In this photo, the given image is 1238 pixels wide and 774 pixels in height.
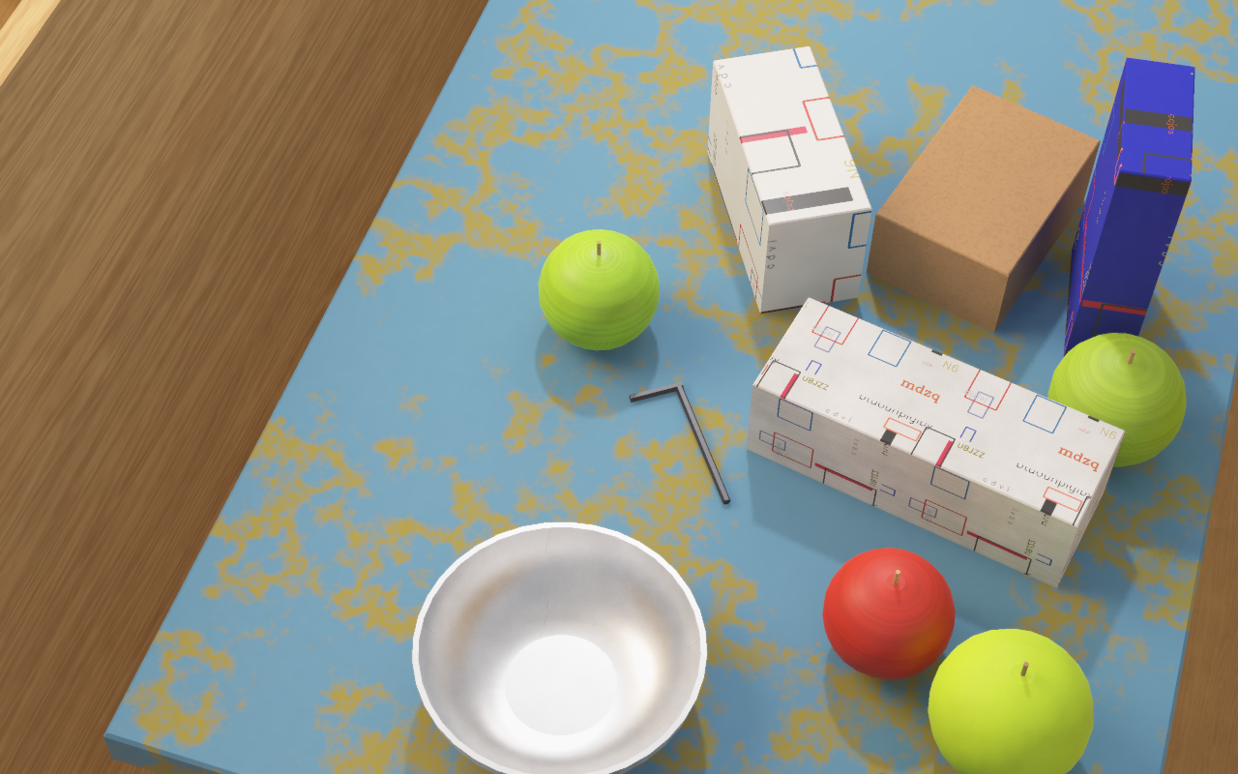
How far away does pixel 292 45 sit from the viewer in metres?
1.463

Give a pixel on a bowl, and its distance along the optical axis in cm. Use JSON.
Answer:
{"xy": [559, 651], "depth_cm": 108.8}

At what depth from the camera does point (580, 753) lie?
1.052 meters

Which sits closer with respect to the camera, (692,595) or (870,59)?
(692,595)

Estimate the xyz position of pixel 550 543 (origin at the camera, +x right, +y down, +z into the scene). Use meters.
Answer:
(-0.036, 0.083, 1.094)

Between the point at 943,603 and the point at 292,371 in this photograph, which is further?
the point at 292,371

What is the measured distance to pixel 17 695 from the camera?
1.298m

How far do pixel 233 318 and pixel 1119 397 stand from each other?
667 mm

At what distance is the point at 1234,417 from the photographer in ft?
7.305

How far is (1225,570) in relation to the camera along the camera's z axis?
211.2cm

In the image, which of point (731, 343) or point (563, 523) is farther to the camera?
point (731, 343)

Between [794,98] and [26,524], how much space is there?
530 mm

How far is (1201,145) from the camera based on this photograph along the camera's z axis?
131.3 centimetres

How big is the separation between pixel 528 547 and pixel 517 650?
0.055 metres

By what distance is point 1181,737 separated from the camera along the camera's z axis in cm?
199.9

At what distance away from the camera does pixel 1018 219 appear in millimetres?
1202

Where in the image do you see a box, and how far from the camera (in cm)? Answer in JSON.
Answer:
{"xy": [787, 179], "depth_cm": 118.3}

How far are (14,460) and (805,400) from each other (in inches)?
18.42

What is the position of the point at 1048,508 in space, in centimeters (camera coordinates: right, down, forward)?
(22.4, 6.3, 107.4)
